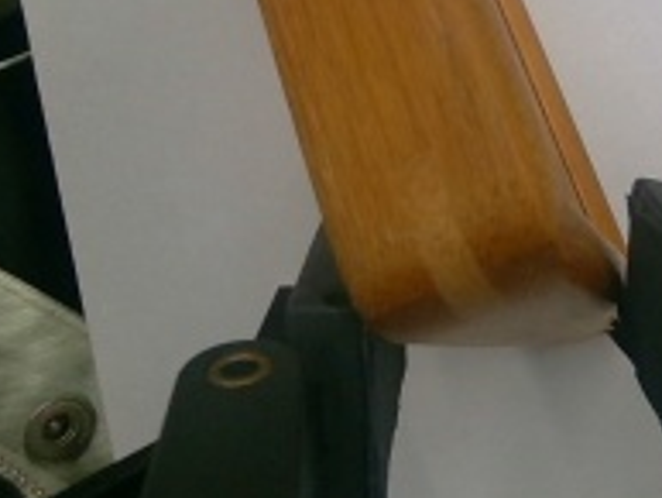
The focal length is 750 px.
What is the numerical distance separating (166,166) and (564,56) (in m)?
0.107

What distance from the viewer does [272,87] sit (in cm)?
19.4

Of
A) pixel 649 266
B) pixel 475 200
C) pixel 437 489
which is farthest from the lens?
pixel 437 489

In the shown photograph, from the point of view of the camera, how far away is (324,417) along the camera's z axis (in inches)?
3.03

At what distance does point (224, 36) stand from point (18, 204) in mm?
88

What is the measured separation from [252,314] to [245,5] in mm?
83

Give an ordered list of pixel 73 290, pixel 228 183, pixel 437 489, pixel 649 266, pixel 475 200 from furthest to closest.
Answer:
pixel 73 290 → pixel 228 183 → pixel 437 489 → pixel 649 266 → pixel 475 200

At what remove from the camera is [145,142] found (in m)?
0.193

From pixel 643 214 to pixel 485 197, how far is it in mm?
34

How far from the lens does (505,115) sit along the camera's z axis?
67 mm

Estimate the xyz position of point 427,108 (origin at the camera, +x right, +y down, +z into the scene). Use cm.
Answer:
(0.9, -1.3, 6.8)

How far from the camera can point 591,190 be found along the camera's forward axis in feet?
0.592

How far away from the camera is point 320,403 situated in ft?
0.251

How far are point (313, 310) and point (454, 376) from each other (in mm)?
107

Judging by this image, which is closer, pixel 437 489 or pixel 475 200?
pixel 475 200

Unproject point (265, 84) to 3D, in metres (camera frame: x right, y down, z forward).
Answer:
(-0.016, -0.043, 0.195)

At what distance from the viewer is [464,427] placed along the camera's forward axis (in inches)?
6.75

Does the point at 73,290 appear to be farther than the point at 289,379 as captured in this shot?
Yes

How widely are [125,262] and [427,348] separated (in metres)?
0.074

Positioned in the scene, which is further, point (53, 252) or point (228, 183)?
point (53, 252)

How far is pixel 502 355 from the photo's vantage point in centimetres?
17.4

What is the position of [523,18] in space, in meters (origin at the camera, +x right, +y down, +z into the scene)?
(0.052, -0.063, 0.194)

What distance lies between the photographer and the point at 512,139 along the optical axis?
0.067 meters
